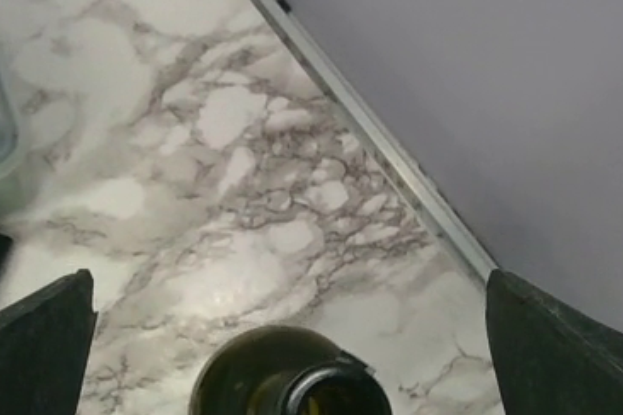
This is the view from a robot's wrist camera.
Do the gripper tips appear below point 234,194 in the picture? Yes.
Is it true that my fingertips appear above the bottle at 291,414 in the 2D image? Yes.
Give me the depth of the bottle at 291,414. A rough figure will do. 17 centimetres from the camera.
